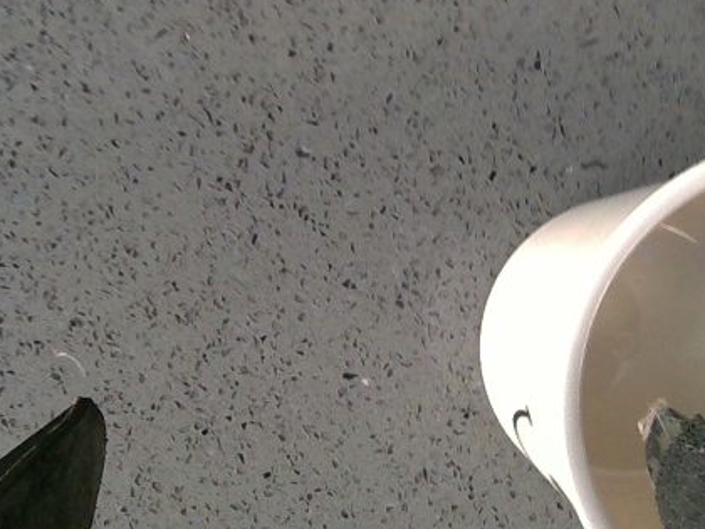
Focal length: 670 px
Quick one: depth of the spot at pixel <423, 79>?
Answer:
Around 8.0 inches
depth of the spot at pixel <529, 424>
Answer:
Around 5.7 inches
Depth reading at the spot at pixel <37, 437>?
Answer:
Around 3.3 inches
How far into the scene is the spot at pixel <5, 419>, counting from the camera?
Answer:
Around 7.7 inches
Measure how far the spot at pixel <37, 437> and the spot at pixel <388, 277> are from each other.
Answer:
Around 5.0 inches
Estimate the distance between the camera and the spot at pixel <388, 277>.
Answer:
Around 7.9 inches
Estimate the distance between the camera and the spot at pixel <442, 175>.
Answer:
Around 7.9 inches
